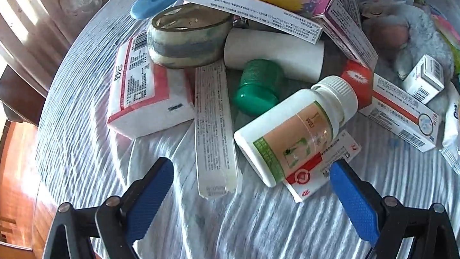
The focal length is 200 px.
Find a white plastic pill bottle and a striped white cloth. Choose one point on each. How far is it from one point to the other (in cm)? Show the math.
White plastic pill bottle: pixel (278, 142), depth: about 12.7 cm
Striped white cloth: pixel (253, 245), depth: about 12.9 cm
Difference in the image plane: about 9.0 cm
Depth difference = 12.9 - 12.7 = 0.2 cm
Total distance = sqrt(difference in the image plane^2 + depth difference^2) = sqrt(9.0^2 + 0.2^2) = 9.0 cm
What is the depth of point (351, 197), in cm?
7.9
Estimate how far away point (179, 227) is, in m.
0.14
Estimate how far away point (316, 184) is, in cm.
14.8
